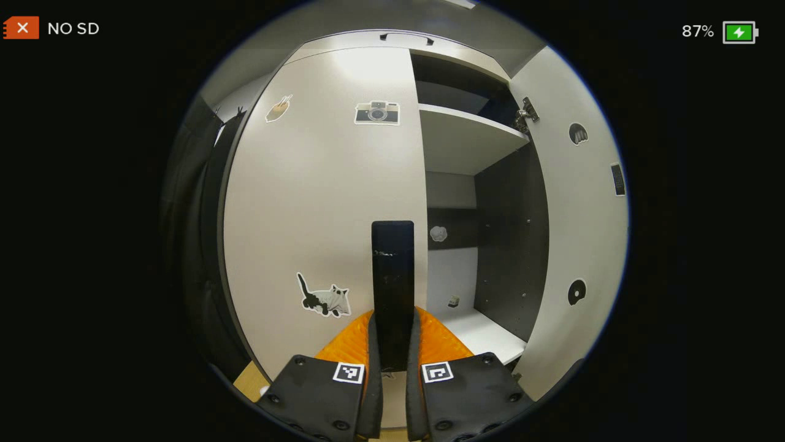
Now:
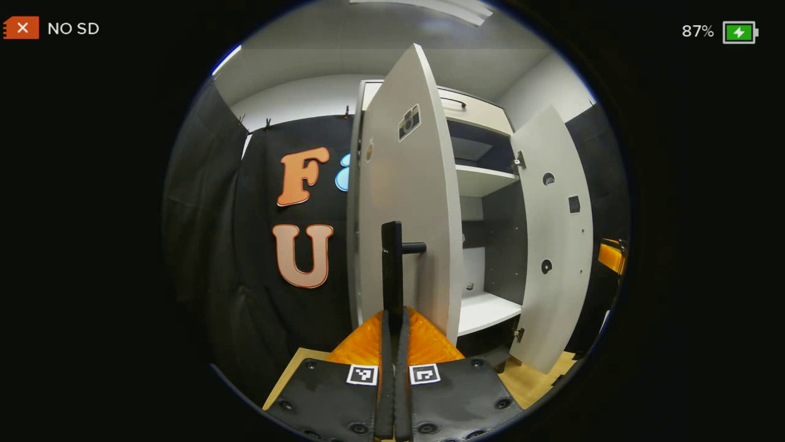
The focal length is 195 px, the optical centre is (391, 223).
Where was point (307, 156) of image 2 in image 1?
hidden
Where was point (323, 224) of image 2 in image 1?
hidden
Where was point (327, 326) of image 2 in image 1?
hidden
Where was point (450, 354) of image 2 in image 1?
on the gripper
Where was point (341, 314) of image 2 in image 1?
hidden
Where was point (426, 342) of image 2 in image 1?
on the gripper
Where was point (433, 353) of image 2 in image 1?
on the gripper
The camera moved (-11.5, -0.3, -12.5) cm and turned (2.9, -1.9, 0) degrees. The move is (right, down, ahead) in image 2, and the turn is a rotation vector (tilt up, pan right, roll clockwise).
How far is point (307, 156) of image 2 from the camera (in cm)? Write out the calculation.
Same point in image 1: hidden, so can't triangulate
Depth ≈ 86.3 cm
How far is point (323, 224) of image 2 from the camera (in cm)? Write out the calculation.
Same point in image 1: hidden, so can't triangulate
Depth ≈ 81.6 cm
